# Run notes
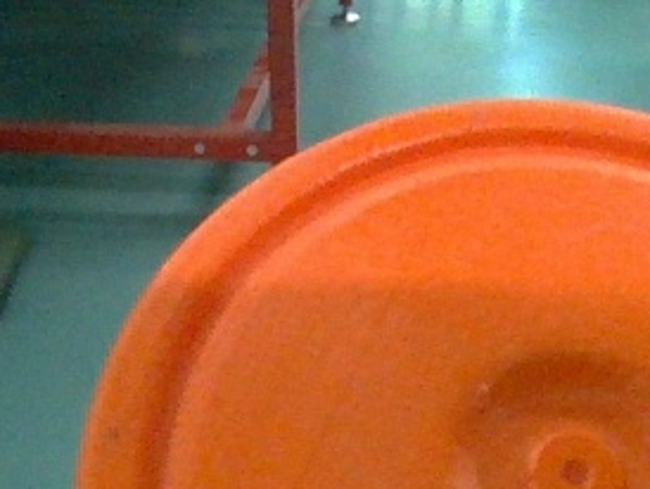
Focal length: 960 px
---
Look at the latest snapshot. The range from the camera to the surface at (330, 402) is 6.9 centimetres.
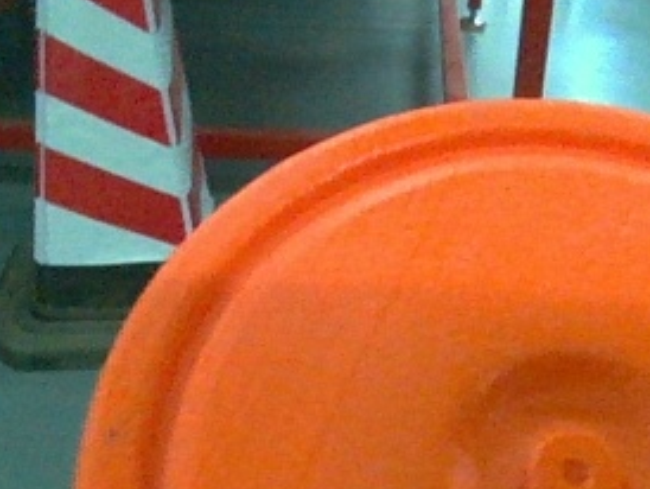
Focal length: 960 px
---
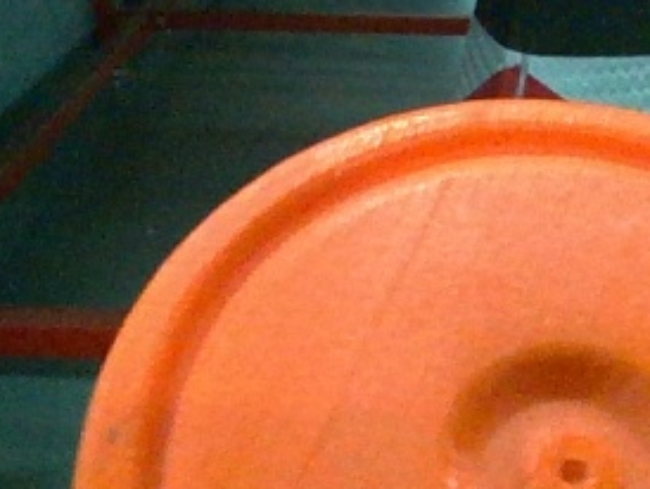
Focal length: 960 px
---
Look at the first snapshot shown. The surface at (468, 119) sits 7.0 centimetres from the camera.
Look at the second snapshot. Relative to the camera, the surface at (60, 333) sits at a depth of 118.7 centimetres.
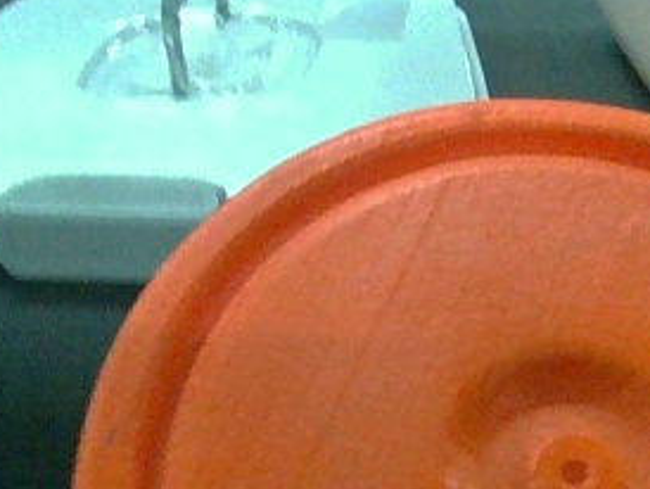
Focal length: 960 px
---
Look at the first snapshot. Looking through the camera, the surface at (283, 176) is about 7.0 centimetres away.
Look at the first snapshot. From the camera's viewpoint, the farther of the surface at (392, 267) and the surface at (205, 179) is the surface at (205, 179).
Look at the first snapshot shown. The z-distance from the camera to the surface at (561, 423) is 6.8 centimetres.
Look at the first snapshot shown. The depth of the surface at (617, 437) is 6.7 centimetres.
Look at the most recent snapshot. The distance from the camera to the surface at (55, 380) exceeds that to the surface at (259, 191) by 19.8 centimetres.
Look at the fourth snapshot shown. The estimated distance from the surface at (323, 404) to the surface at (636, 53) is 40.1 centimetres.
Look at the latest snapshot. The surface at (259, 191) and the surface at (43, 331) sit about 22.4 centimetres from each other.
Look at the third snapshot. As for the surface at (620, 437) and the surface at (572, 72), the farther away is the surface at (572, 72).
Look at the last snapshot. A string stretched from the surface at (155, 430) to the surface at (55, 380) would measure 21.1 centimetres.
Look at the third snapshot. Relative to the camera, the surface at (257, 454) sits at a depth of 7.4 centimetres.
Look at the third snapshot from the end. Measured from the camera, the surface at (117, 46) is 112.7 centimetres away.
